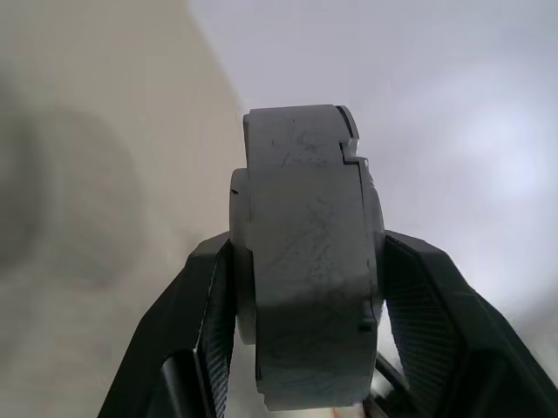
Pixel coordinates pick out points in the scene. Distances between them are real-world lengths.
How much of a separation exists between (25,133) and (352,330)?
18.2 cm

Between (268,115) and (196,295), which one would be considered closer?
(196,295)

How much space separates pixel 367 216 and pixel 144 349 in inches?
2.23

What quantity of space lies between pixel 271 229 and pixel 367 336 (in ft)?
0.112

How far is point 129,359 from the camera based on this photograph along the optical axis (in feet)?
0.200

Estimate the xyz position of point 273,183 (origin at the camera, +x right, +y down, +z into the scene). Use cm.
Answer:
(-0.1, -0.8, 8.9)

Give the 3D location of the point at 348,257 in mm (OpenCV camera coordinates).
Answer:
(16, 10, 81)

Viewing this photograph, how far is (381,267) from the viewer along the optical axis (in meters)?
0.085

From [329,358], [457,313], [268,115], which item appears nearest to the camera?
[457,313]

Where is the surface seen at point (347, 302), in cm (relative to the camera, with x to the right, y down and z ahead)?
(1.6, 2.1, 8.0)

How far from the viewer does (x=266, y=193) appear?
88 mm

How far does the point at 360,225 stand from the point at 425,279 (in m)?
0.020

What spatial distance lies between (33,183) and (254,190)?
136mm

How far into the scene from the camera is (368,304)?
80mm

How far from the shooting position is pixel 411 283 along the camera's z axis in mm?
77

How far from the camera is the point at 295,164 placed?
9.3 cm

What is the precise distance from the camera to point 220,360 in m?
0.074

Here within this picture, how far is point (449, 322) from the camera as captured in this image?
0.205 feet

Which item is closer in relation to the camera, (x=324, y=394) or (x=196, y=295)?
(x=196, y=295)

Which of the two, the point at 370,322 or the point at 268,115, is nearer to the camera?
the point at 370,322

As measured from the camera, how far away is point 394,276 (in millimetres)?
86

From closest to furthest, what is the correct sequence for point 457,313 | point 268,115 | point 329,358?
point 457,313 < point 329,358 < point 268,115
